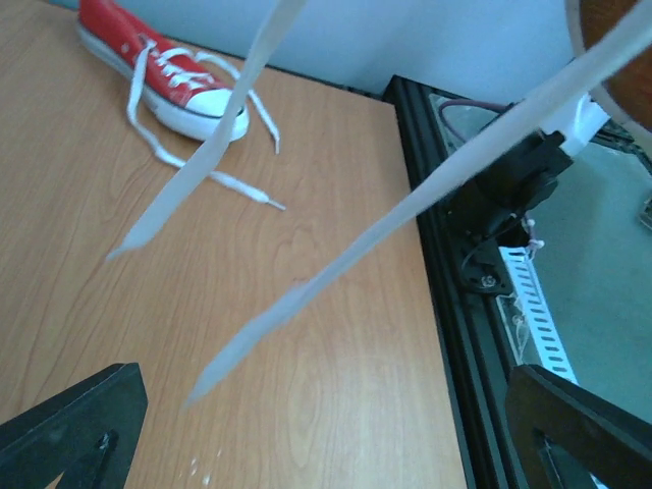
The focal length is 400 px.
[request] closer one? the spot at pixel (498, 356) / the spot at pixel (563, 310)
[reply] the spot at pixel (498, 356)
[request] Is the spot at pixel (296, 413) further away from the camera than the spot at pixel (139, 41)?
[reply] no
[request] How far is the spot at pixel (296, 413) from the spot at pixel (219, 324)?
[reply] 93 millimeters
